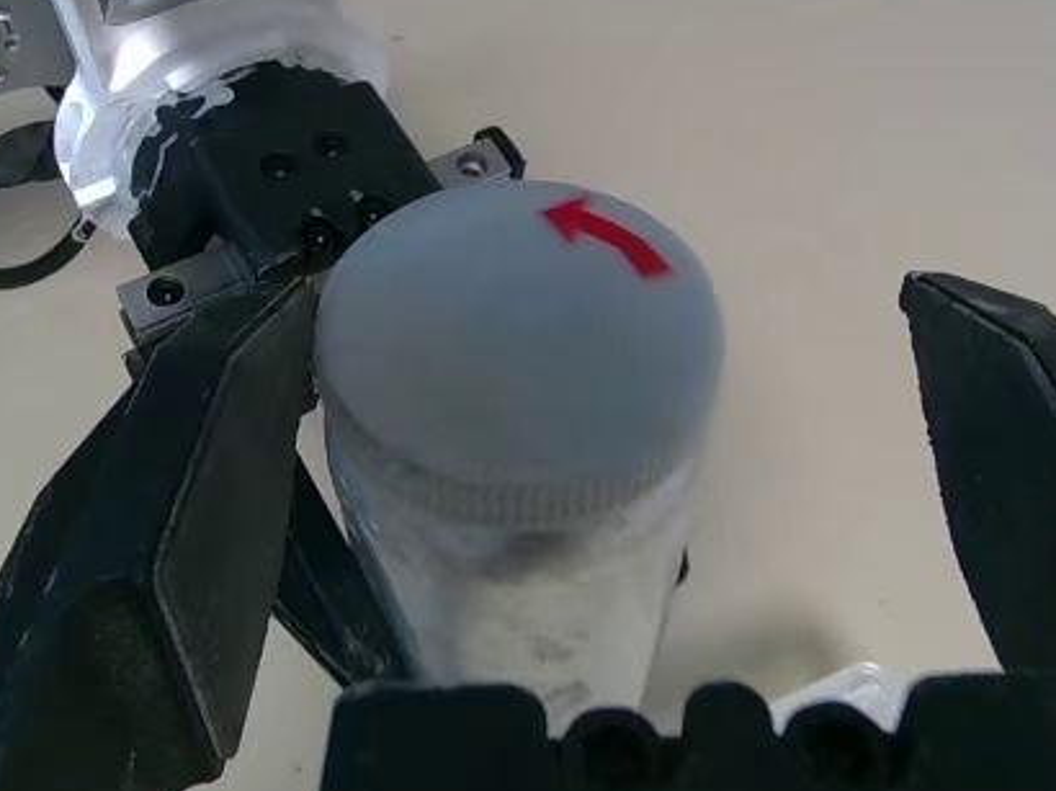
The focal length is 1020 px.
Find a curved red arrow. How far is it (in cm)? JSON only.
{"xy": [575, 220], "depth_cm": 13.7}
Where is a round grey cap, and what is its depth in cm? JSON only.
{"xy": [516, 343], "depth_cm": 12.3}
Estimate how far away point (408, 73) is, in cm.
52.8
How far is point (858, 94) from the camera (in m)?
0.521
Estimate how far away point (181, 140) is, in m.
0.189
